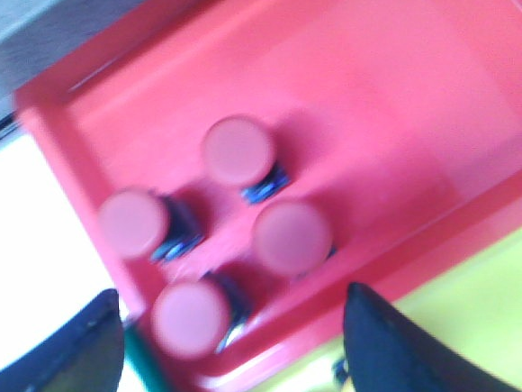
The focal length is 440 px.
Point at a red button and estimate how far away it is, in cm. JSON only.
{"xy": [238, 145], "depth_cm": 22.1}
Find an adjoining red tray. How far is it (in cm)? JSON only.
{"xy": [387, 94], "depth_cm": 28.5}
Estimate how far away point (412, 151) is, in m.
0.278
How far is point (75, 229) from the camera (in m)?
0.317
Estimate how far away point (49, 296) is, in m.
0.314
